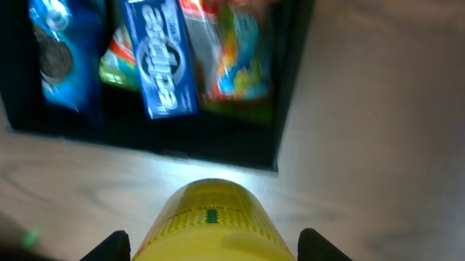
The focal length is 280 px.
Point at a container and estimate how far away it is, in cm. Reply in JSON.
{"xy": [215, 259], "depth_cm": 6.5}
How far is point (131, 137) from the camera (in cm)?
20.5
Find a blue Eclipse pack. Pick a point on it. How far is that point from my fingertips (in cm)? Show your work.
Where the fingertips would meet: pixel (209, 252), depth ≈ 9.5 cm
Blue Eclipse pack: pixel (154, 17), depth ≈ 16.6 cm
Forward = object depth - fingertip depth = 16.6 - 9.5 = 7.1 cm
Right of the fingertips ≈ -3.3 cm
Down from the fingertips ≈ -11.4 cm
Total distance = sqrt(forward^2 + right^2 + down^2) = sqrt(7.1^2 + (-3.3)^2 + (-11.4)^2) = 13.8 cm
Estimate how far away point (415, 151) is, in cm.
24.2
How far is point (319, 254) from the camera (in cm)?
7.4
